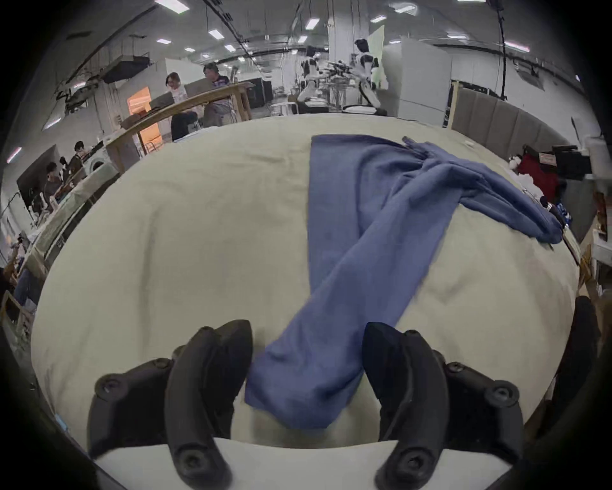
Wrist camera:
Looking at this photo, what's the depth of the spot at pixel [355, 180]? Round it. 0.23 m
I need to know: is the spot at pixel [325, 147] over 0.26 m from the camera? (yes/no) Yes
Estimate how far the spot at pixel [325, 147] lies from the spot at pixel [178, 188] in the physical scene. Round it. 0.29 m
